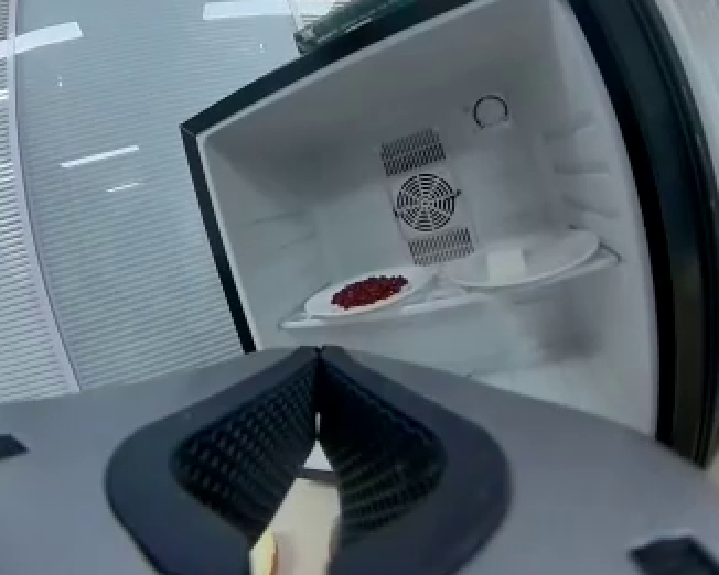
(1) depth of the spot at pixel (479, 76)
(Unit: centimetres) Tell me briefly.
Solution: The depth of the spot at pixel (479, 76) is 33.8 cm.
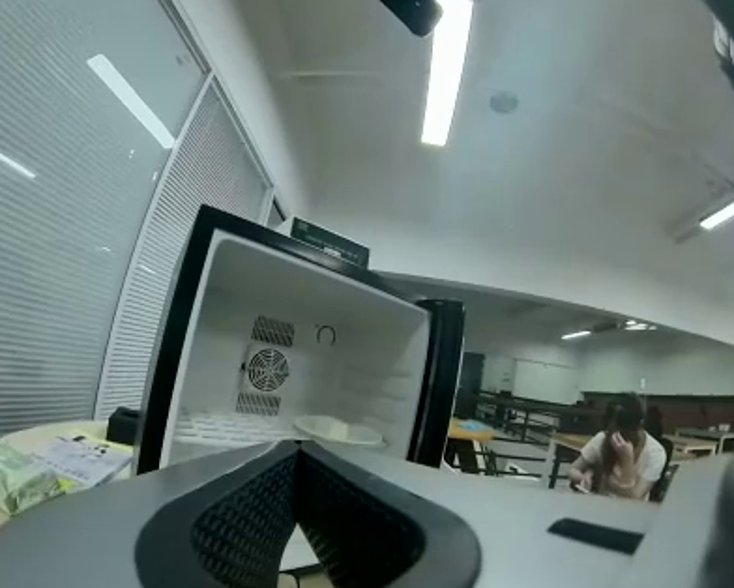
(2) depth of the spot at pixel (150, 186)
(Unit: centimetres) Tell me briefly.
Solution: The depth of the spot at pixel (150, 186) is 89.4 cm.
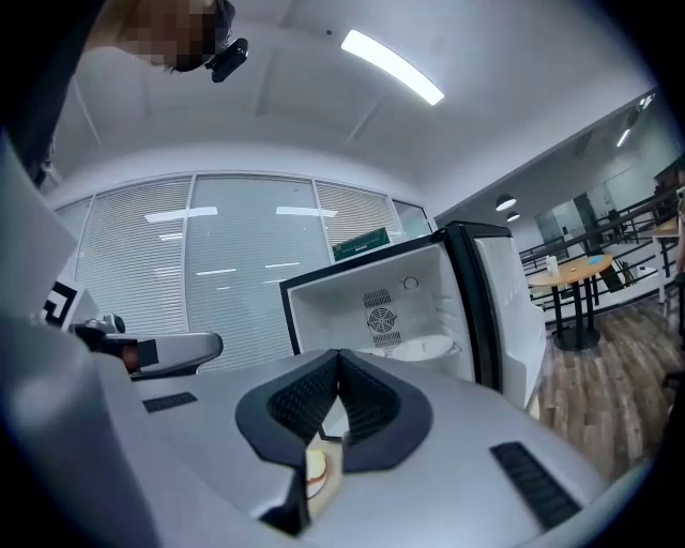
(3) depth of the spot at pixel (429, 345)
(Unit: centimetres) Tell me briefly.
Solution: The depth of the spot at pixel (429, 345) is 35.0 cm.
